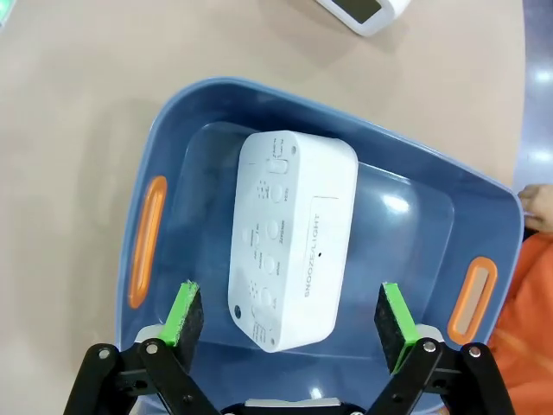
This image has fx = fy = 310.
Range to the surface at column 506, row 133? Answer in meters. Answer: approximately 0.300 m
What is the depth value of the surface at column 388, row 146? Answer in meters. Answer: approximately 0.190 m
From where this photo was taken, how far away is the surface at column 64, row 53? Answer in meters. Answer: approximately 0.203 m
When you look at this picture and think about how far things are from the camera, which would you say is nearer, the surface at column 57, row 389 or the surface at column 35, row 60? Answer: the surface at column 35, row 60
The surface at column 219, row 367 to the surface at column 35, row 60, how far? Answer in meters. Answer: approximately 0.311 m
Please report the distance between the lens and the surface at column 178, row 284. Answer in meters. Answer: approximately 0.241 m
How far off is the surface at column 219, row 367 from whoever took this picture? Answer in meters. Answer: approximately 0.224 m
